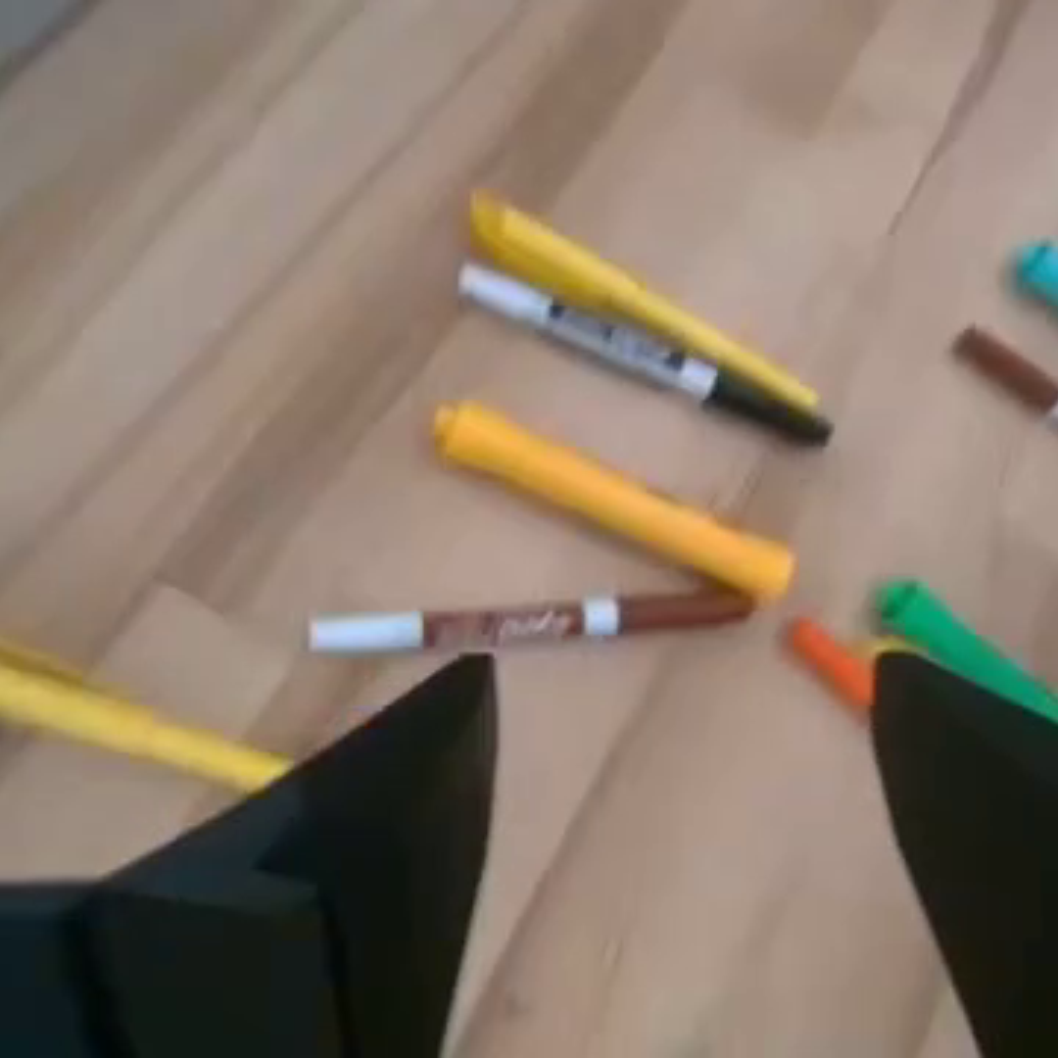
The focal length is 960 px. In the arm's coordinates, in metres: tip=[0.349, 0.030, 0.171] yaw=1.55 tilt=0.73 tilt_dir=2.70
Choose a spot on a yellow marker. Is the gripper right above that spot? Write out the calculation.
Yellow marker: pixel (486, 442)
Where the gripper would land: (429, 785)
Offset right in the picture ~ 0.009 m
Offset up in the picture ~ 0.098 m
Picture right, in the arm's axes = (cos(yaw), sin(yaw)) = (cos(1.55), sin(1.55)) = (0.021, 1.000)
Picture up, in the arm's axes = (-sin(yaw), cos(yaw)) = (-1.000, 0.021)
Move = offset right * picture right + offset up * picture up = 0.009 * (0.021, 1.000) + 0.098 * (-1.000, 0.021) = (-0.098, 0.011) m
New position = tip + move = (0.349, 0.030) + (-0.098, 0.011) = (0.251, 0.041) m
Length of the move = sqrt((-0.098)**2 + 0.011**2) = 0.099 m
Lined up (within 0.02 m)? 0.099 >= 0.02, so no
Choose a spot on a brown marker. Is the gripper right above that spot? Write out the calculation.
Brown marker: pixel (615, 615)
Where the gripper would land: (429, 785)
Offset right in the picture ~ 0.052 m
Offset up in the picture ~ 0.050 m
Picture right, in the arm's axes = (cos(yaw), sin(yaw)) = (cos(1.55), sin(1.55)) = (0.021, 1.000)
Picture up, in the arm's axes = (-sin(yaw), cos(yaw)) = (-1.000, 0.021)
Move = offset right * picture right + offset up * picture up = 0.052 * (0.021, 1.000) + 0.050 * (-1.000, 0.021) = (-0.049, 0.053) m
New position = tip + move = (0.349, 0.030) + (-0.049, 0.053) = (0.300, 0.083) m
Length of the move = sqrt((-0.049)**2 + 0.053**2) = 0.072 m
Lined up (within 0.02 m)? 0.072 >= 0.02, so no
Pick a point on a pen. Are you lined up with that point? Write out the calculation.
Pen: pixel (498, 292)
Where the gripper would land: (429, 785)
Offset right in the picture ~ 0.011 m
Offset up in the picture ~ 0.152 m
Picture right, in the arm's axes = (cos(yaw), sin(yaw)) = (cos(1.55), sin(1.55)) = (0.021, 1.000)
Picture up, in the arm's axes = (-sin(yaw), cos(yaw)) = (-1.000, 0.021)
Move = offset right * picture right + offset up * picture up = 0.011 * (0.021, 1.000) + 0.152 * (-1.000, 0.021) = (-0.152, 0.014) m
New position = tip + move = (0.349, 0.030) + (-0.152, 0.014) = (0.197, 0.044) m
Length of the move = sqrt((-0.152)**2 + 0.014**2) = 0.153 m
Lined up (within 0.02 m)? 0.153 >= 0.02, so no
